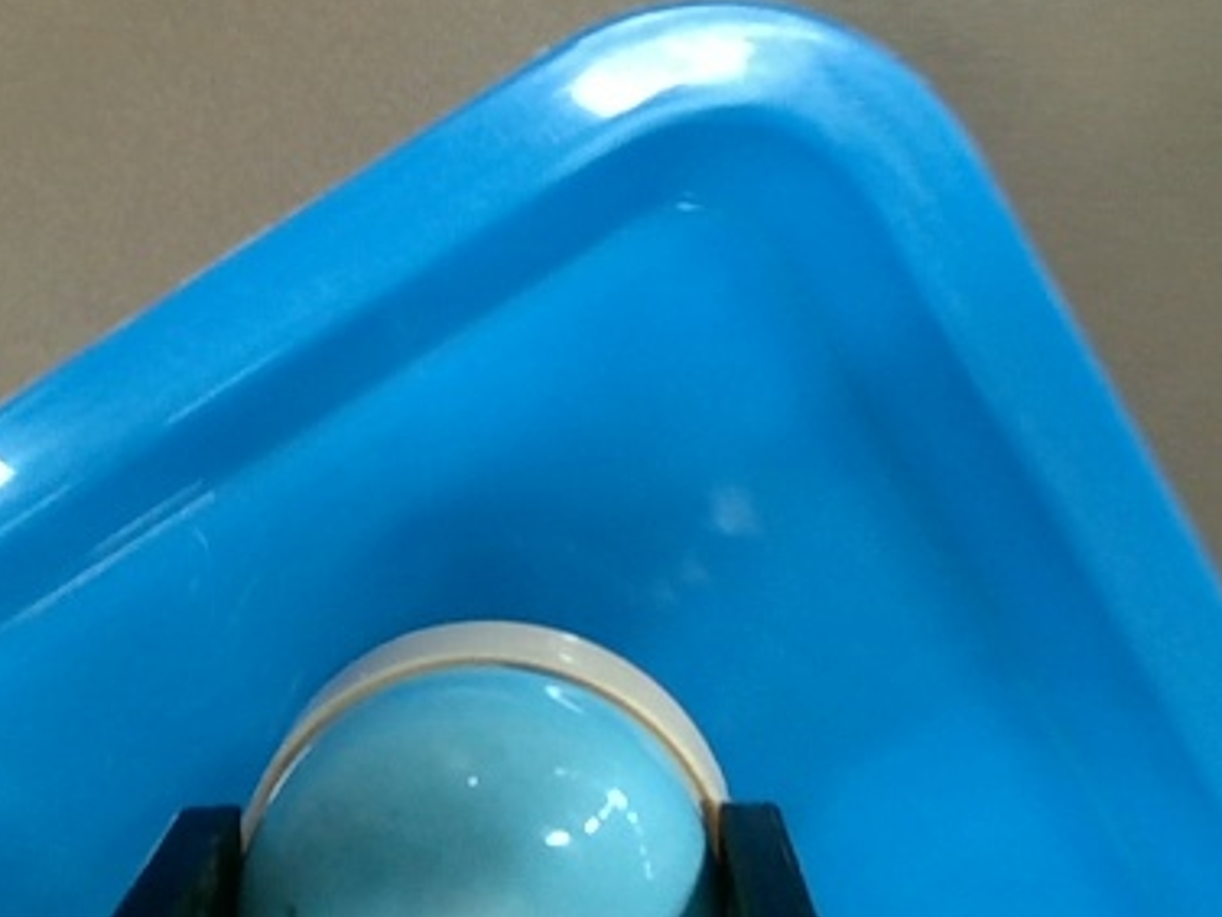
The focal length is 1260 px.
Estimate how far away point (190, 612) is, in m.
0.187
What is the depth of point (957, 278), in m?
0.156
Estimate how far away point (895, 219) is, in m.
0.155
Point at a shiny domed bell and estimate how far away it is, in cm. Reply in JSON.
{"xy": [472, 902], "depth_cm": 12.8}
